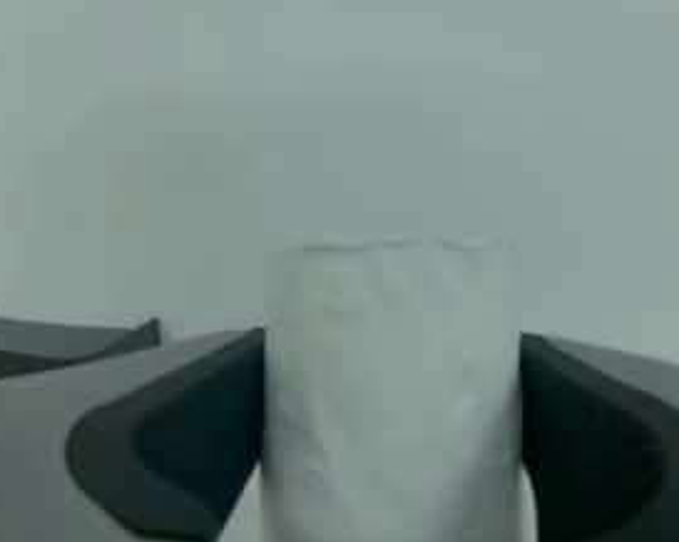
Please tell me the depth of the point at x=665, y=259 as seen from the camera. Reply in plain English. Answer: Estimated at 29.2 centimeters.
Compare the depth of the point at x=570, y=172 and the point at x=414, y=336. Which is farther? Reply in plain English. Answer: The point at x=570, y=172 is further.
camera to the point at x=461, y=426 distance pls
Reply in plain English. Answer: Around 8.5 centimeters.
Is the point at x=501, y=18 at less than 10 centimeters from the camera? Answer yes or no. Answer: No.
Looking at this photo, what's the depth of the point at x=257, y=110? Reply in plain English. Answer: Its depth is about 27.5 centimeters.
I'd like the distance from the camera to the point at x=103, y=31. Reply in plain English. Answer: About 26.3 centimeters.
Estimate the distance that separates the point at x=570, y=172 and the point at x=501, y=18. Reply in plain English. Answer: Close to 15.2 centimeters.
